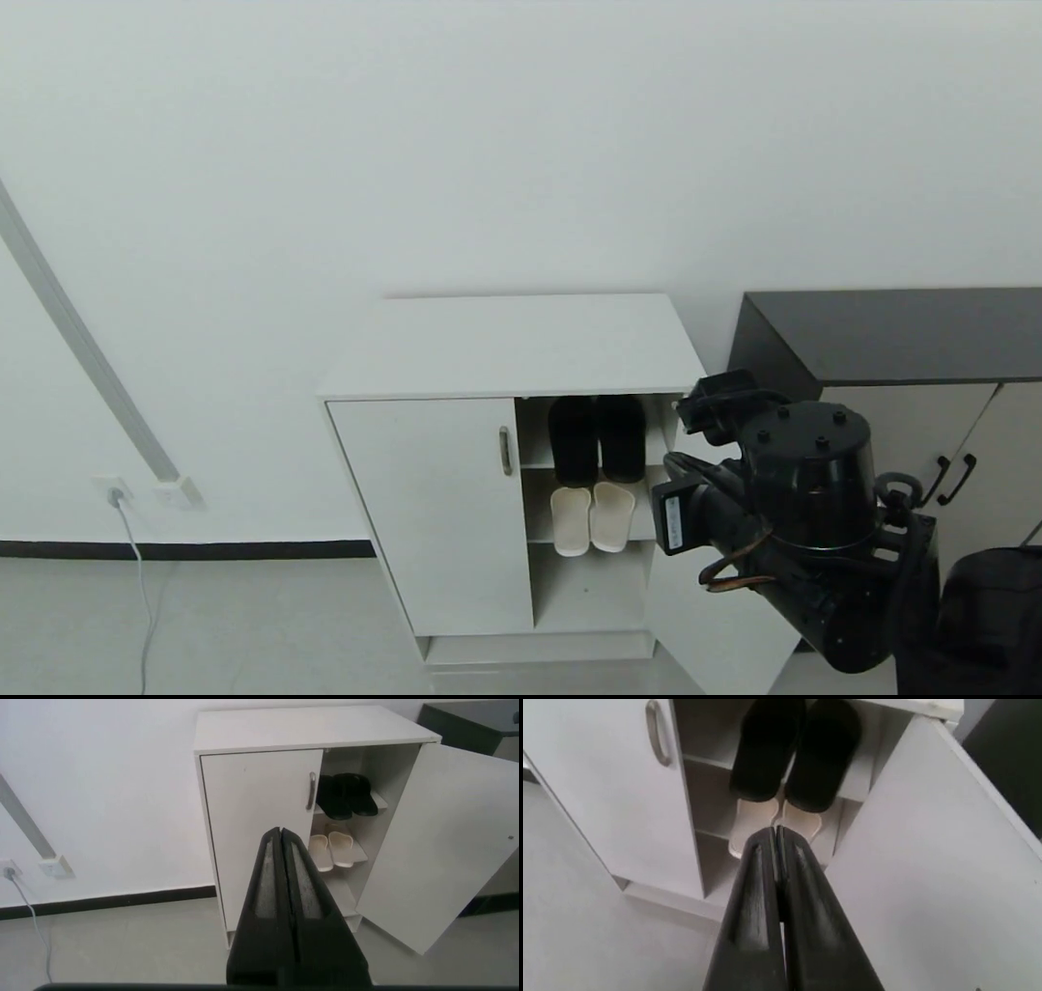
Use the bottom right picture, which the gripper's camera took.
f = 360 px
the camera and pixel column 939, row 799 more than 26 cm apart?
Yes
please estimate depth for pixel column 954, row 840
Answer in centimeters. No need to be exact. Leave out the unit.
39
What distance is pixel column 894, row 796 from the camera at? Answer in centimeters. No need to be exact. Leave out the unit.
48
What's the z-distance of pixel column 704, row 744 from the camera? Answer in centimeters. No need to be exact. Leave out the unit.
60
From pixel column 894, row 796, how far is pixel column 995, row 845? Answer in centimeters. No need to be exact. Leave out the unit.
16
